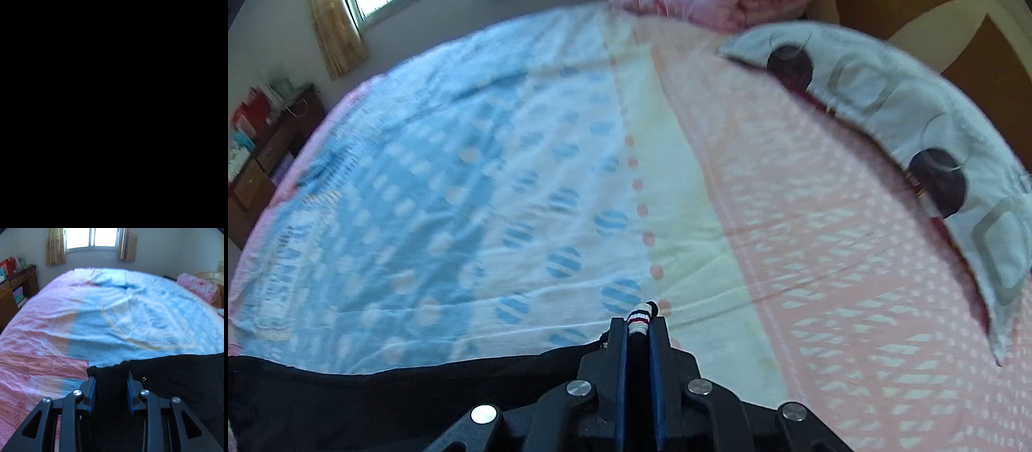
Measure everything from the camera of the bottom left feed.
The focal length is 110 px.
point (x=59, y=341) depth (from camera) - 212 mm.
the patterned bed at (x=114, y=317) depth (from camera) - 306 mm.
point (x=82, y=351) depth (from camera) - 212 mm.
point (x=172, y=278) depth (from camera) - 1388 mm.
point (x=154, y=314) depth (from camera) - 350 mm.
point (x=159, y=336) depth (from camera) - 275 mm.
